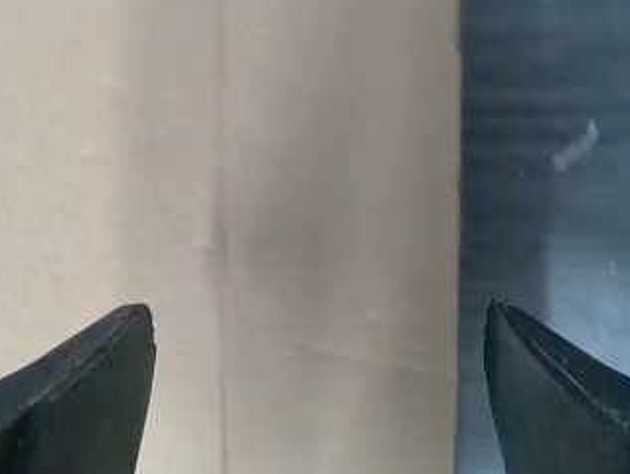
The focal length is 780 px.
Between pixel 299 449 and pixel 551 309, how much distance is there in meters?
0.088

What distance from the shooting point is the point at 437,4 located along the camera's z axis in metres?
0.162

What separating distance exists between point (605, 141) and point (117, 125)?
0.126 meters

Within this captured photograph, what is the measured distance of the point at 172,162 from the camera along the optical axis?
20.8cm

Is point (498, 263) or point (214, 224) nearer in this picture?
point (498, 263)

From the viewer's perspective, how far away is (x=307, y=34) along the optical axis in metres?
0.178

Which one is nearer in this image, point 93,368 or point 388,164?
point 93,368

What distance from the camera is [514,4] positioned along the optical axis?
155 millimetres

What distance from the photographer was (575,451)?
3.74 inches

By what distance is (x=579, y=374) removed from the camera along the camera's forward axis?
104mm

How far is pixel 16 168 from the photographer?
0.770ft

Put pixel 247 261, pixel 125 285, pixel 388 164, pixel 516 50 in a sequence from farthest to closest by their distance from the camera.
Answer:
pixel 125 285 → pixel 247 261 → pixel 388 164 → pixel 516 50

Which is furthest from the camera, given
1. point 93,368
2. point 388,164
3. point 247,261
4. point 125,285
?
point 125,285

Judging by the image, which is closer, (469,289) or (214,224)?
(469,289)

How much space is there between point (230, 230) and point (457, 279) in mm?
62

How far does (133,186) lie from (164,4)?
0.052 m

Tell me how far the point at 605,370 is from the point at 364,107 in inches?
3.61

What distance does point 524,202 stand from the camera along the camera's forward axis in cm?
16.9

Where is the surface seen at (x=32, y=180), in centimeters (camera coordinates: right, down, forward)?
(-8.5, -1.7, 23.4)

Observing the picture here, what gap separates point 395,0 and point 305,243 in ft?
0.213

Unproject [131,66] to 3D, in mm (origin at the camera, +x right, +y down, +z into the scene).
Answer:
(-48, -45, 203)

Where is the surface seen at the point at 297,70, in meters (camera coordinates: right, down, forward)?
(-0.004, -0.039, 0.182)

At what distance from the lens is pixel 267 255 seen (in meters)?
0.205
